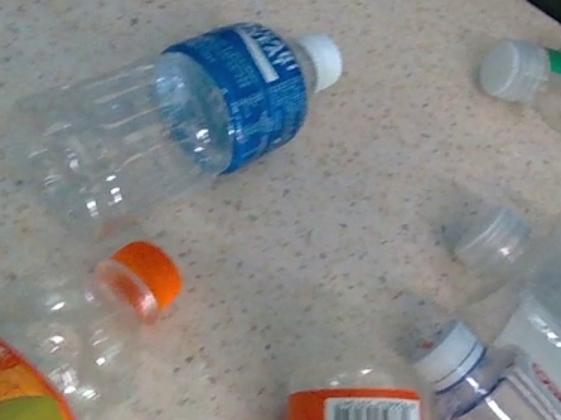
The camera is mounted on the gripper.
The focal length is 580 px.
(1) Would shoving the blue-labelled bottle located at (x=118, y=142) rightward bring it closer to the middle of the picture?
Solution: yes
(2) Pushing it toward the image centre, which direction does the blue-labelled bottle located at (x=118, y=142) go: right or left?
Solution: right
